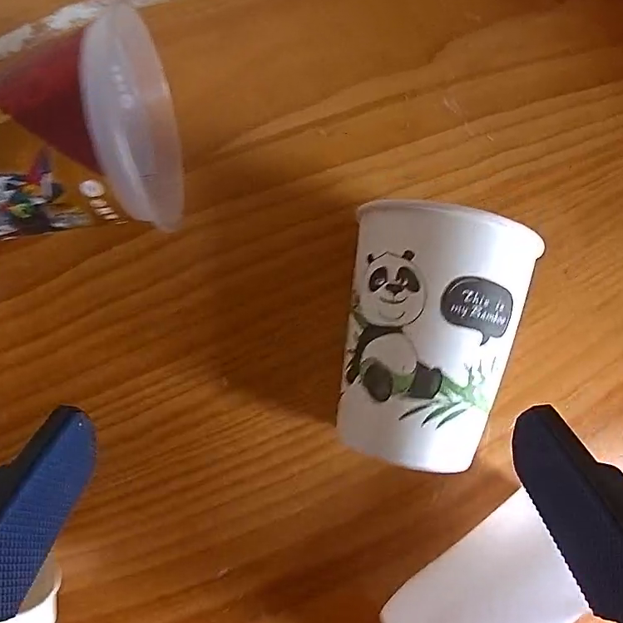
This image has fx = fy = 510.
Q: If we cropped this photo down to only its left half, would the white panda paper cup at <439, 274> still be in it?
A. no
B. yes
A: A. no
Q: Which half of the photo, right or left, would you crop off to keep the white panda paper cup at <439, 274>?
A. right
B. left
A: B. left
